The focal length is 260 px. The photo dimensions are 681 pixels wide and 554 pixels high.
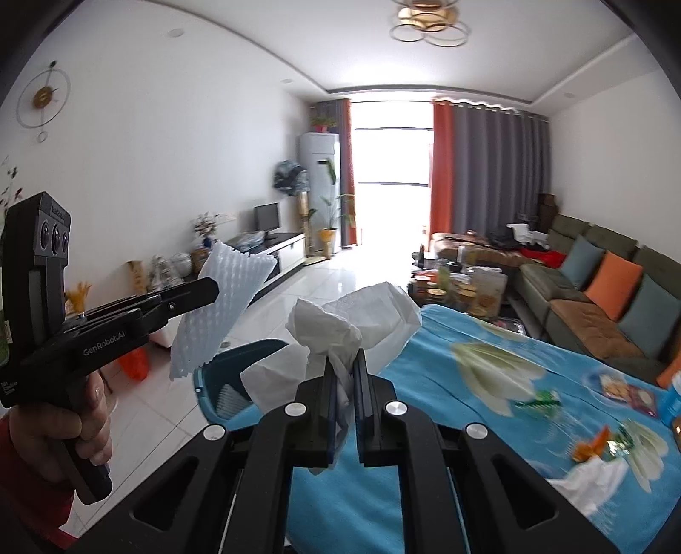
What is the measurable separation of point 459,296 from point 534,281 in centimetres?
119.1

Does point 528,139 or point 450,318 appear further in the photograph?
point 528,139

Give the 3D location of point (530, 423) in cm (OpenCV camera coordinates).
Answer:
(22.8, 15.4, 22.6)

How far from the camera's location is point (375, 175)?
3745mm

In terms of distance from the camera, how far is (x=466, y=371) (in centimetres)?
32.7

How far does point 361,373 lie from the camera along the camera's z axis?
93mm

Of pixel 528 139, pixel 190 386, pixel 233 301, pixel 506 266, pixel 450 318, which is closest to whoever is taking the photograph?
pixel 233 301

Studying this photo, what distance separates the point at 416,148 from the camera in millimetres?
3372

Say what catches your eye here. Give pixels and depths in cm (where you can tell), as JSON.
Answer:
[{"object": "bin", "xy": [238, 367]}, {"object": "tissue", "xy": [362, 315], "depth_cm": 12.9}, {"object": "table", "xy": [447, 384], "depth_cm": 31.4}]

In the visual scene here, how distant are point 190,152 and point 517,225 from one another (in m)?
3.49

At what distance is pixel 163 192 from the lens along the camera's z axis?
1570 millimetres

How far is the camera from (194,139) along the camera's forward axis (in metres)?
1.72

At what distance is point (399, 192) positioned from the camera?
147.38 inches

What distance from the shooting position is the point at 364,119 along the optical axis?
11.090 ft

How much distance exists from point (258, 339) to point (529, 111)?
4.48 metres

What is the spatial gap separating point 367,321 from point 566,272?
2.43 metres

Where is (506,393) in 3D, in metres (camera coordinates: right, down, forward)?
(0.217, 0.129, 0.279)

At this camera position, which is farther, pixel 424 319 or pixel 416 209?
pixel 416 209
